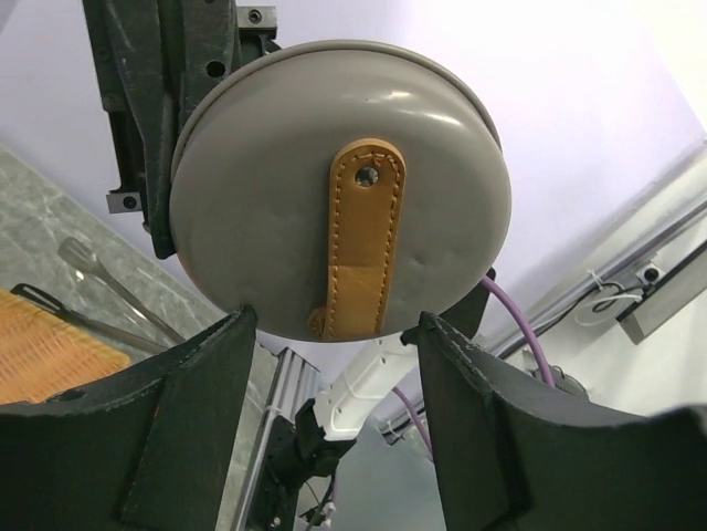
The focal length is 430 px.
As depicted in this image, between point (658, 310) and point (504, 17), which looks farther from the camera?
point (658, 310)

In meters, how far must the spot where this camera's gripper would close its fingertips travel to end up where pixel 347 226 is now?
0.05

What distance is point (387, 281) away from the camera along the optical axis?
0.419 ft

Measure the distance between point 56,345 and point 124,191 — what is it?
0.42 m

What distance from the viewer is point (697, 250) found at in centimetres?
67.7

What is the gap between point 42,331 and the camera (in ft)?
1.66

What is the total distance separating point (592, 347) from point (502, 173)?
3.423 feet

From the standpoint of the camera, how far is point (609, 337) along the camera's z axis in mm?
987

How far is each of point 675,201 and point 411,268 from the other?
2.874 ft

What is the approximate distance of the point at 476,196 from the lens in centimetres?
11.5

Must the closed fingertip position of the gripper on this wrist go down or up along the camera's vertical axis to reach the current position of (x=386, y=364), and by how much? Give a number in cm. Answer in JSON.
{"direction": "down", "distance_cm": 9.3}

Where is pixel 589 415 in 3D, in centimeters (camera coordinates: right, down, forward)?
(3.5, 2.2, 6.3)

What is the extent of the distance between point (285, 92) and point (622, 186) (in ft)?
2.77

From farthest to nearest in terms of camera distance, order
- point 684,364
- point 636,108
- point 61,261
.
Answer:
point 684,364 → point 636,108 → point 61,261

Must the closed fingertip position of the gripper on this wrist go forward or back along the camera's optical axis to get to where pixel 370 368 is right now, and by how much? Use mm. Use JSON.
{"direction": "forward", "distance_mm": 364}

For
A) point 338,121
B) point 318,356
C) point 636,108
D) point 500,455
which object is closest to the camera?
point 500,455

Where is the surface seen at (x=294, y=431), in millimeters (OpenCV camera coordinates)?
(-98, 277, 732)

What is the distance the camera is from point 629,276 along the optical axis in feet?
2.50

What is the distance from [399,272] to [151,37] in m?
0.13

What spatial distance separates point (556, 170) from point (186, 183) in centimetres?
77.8

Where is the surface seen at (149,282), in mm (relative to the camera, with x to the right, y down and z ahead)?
(-347, 25, 738)

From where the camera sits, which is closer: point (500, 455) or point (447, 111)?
point (500, 455)

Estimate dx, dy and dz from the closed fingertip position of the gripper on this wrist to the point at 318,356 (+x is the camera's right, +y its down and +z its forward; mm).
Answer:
(-65, 171, 776)

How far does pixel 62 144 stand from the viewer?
0.75 metres

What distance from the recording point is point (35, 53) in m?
0.69

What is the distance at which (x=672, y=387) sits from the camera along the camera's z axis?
104.9cm

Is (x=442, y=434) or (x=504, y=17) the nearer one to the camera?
(x=442, y=434)
